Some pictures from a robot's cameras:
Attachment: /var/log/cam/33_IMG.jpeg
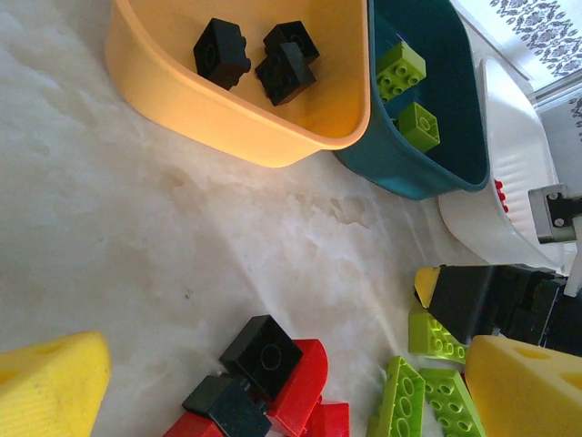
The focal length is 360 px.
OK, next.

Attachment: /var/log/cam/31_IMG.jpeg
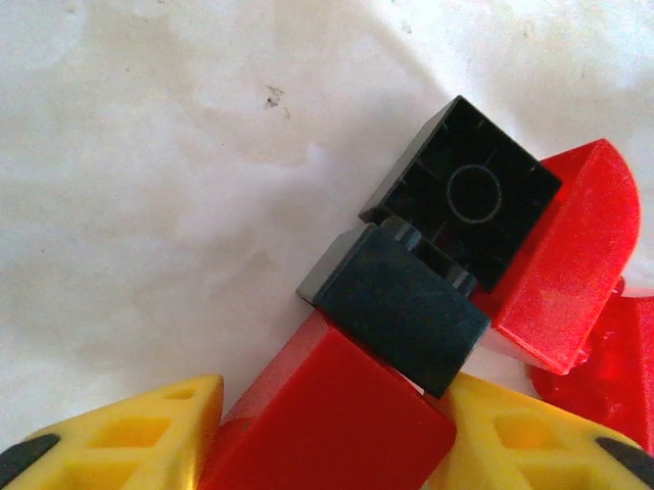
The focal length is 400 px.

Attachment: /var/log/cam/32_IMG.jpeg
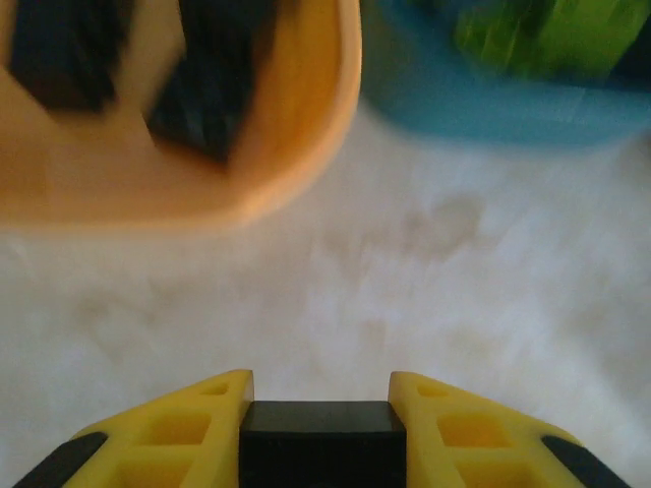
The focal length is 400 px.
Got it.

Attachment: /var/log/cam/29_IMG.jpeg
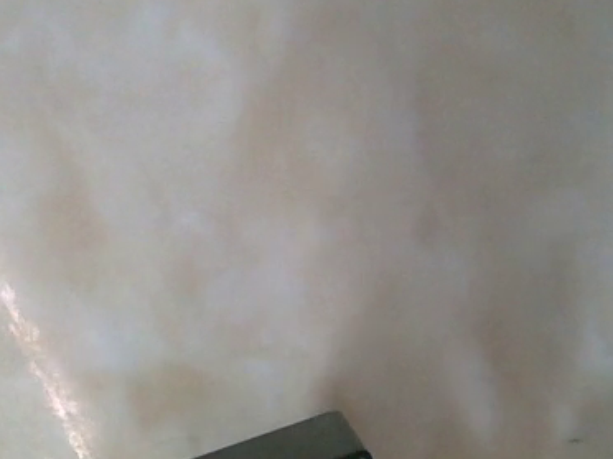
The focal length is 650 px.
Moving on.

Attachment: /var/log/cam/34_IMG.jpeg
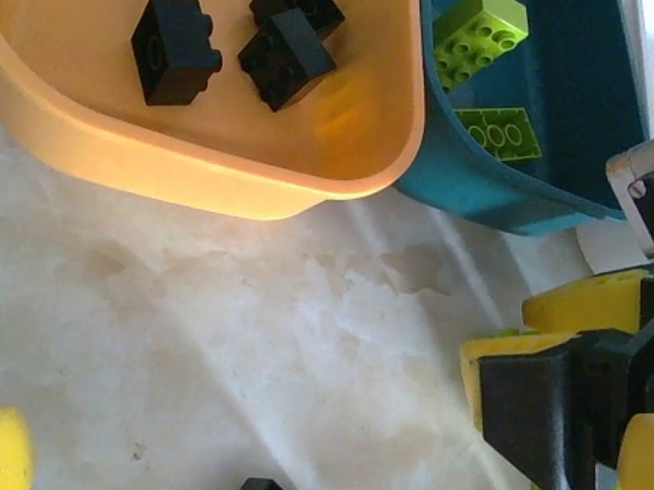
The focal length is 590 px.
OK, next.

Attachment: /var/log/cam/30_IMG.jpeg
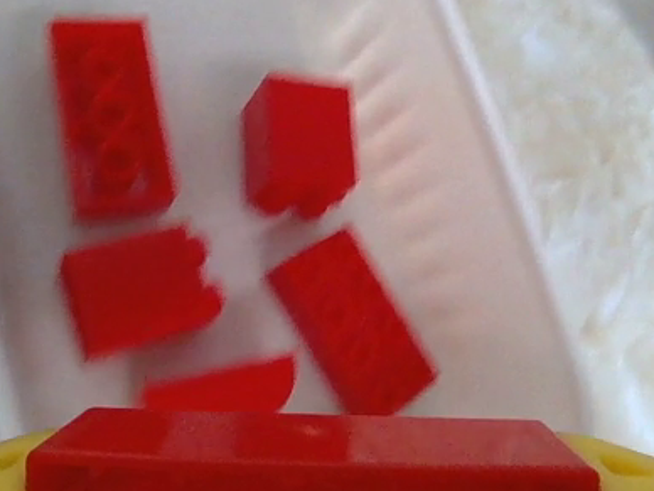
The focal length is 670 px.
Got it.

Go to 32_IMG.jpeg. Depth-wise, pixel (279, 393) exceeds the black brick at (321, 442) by 8.1 cm.
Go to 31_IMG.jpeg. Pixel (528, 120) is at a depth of 11.7 cm.
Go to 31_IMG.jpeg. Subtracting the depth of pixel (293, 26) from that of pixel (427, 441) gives -3.6 cm.
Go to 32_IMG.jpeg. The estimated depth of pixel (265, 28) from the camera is 14.3 cm.
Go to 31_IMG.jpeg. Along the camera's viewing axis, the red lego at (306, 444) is 6.9 cm out.
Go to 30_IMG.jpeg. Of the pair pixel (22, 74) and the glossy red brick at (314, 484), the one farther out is pixel (22, 74).
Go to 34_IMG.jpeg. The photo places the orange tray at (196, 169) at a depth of 18.5 cm.
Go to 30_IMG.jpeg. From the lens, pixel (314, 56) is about 26.9 cm away.
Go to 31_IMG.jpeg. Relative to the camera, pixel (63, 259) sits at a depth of 9.5 cm.
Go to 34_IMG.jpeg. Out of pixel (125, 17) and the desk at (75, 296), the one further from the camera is pixel (125, 17).
